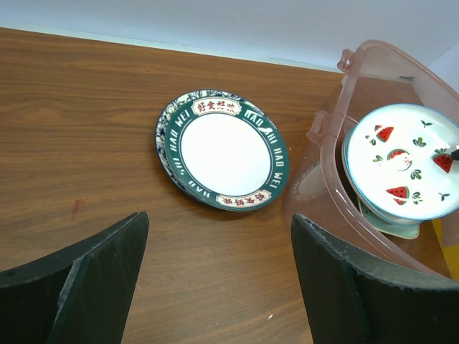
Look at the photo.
- How far ahead, along the approach direction, is the green-rimmed plate at (226, 154) from the gripper fingers?
A) 37.4 cm
B) 24.0 cm
- B) 24.0 cm
